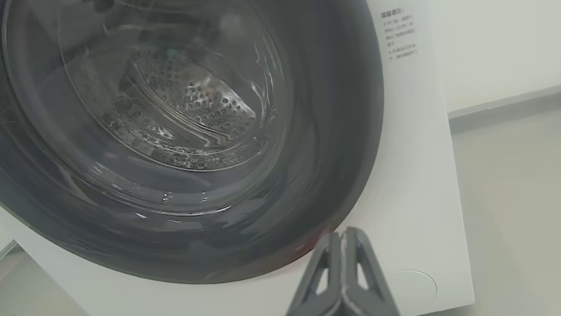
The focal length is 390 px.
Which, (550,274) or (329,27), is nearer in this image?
(329,27)

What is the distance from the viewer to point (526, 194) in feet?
2.22

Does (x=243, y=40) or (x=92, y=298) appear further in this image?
(x=92, y=298)

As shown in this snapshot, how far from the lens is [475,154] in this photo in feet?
2.78

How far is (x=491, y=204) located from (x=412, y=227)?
34.7 cm

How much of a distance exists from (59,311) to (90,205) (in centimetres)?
62.7

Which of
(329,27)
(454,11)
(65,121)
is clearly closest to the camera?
(329,27)

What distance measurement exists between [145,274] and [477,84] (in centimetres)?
81.6

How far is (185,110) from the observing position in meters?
0.48

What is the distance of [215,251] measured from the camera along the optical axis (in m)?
0.49

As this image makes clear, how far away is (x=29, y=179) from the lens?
453 millimetres

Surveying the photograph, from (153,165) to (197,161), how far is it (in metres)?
0.05

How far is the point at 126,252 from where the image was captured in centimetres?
49.5

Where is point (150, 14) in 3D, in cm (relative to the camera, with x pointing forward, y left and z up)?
(40.8, 12.1, 13.4)

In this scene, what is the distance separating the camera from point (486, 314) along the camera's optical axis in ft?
1.65

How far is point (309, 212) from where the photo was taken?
0.41 metres

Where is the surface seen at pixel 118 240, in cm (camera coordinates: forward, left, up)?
(49.2, 19.4, -10.1)

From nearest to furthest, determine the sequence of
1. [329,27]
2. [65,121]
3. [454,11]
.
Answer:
[329,27] → [65,121] → [454,11]

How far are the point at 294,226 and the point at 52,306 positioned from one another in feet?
2.71

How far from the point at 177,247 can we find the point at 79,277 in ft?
0.51

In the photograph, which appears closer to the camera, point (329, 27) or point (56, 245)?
point (329, 27)

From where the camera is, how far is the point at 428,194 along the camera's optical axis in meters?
0.42

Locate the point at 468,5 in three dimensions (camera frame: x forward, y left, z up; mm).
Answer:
(816, -396, 325)
